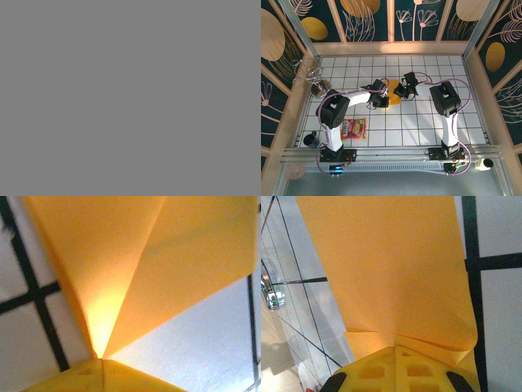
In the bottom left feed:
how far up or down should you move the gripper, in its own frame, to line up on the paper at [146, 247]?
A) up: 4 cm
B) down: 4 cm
A
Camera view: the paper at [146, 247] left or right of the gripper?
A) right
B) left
A
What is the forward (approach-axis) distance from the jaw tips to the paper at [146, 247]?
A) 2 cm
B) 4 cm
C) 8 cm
A
